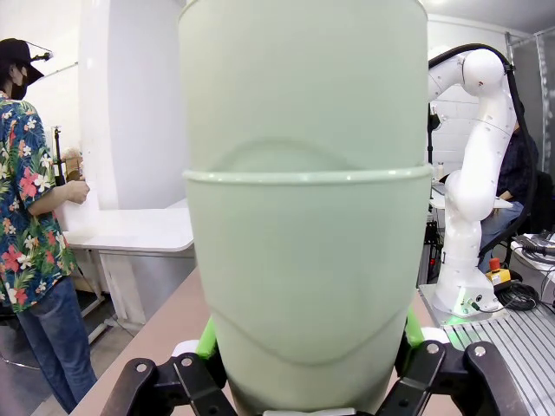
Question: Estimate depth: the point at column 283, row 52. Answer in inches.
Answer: 2.2

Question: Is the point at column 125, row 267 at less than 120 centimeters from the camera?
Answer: no

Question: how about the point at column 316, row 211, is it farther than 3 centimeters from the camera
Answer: yes

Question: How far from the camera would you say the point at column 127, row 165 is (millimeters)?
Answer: 1990

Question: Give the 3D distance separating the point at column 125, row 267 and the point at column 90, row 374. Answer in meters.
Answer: 1.020

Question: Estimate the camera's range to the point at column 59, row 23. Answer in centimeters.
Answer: 210.8

